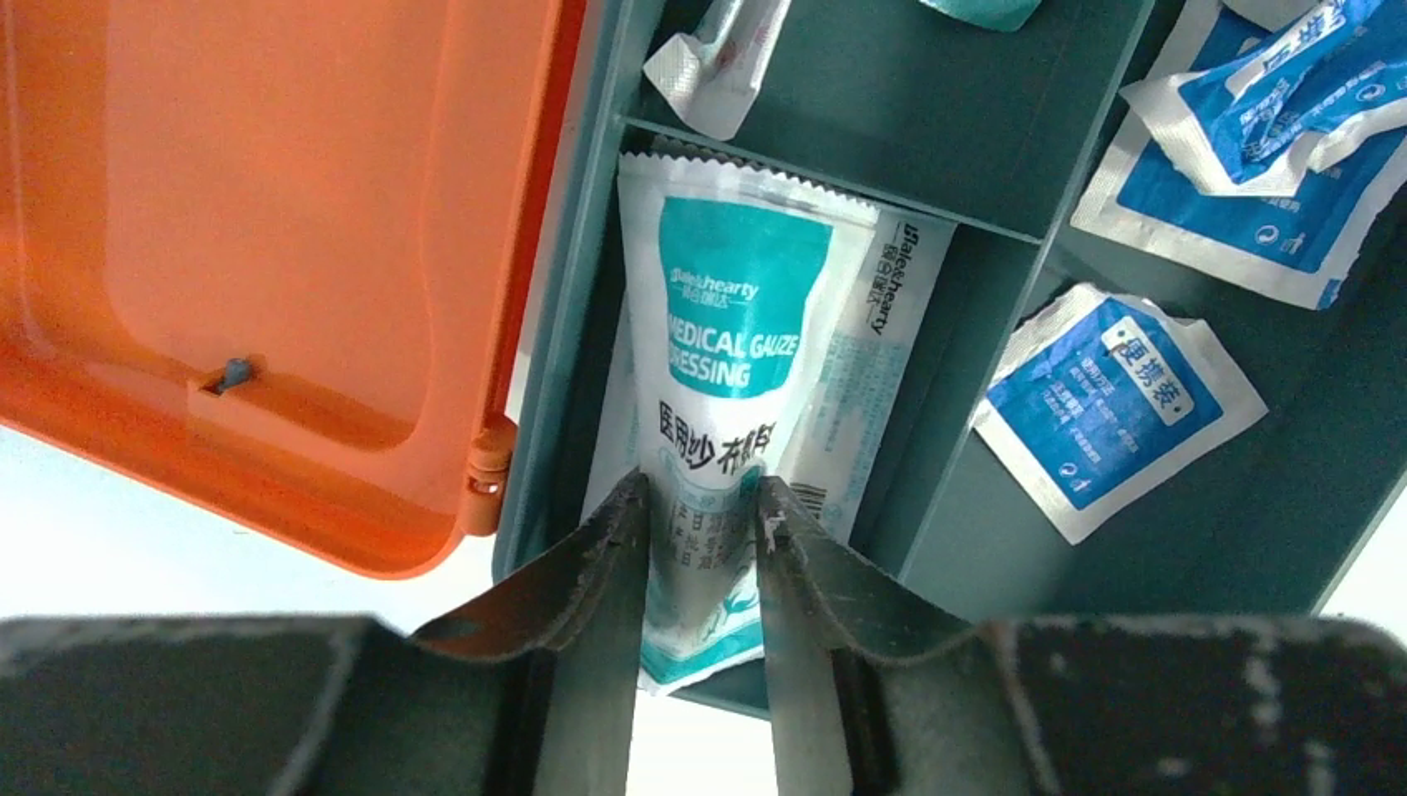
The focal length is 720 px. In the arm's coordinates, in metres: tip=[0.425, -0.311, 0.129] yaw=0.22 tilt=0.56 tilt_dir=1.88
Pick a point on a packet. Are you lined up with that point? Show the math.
Packet: pixel (1120, 393)
Spot straight below the gripper: (700, 490)
Error right in the picture ≈ 0.087 m
Error up in the picture ≈ 0.018 m
Picture right, in the arm's axes = (cos(yaw), sin(yaw)) = (cos(0.22), sin(0.22)) = (0.976, 0.218)
Picture up, in the arm's axes = (-sin(yaw), cos(yaw)) = (-0.218, 0.976)
Move = error right × picture right + error up × picture up = 0.087 × (0.976, 0.218) + 0.018 × (-0.218, 0.976) = (0.081, 0.037) m
Goal = tip + move = (0.425, -0.311) + (0.081, 0.037) = (0.506, -0.274) m
Distance to move = √(0.081² + 0.037²) = 0.089 m
Lined up (within 0.02 m)? 0.089 ≥ 0.02, so no
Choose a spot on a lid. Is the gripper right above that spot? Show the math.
Lid: pixel (276, 178)
Spot straight below the gripper: (700, 490)
Error right in the picture ≈ -0.099 m
Error up in the picture ≈ 0.063 m
Picture right, in the arm's axes = (cos(yaw), sin(yaw)) = (cos(0.22), sin(0.22)) = (0.976, 0.218)
Picture up, in the arm's axes = (-sin(yaw), cos(yaw)) = (-0.218, 0.976)
Move = error right × picture right + error up × picture up = -0.099 × (0.976, 0.218) + 0.063 × (-0.218, 0.976) = (-0.110, 0.040) m
Goal = tip + move = (0.425, -0.311) + (-0.110, 0.040) = (0.315, -0.271) m
Distance to move = √((-0.110)² + 0.040²) = 0.117 m
Lined up (within 0.02 m)? 0.117 ≥ 0.02, so no
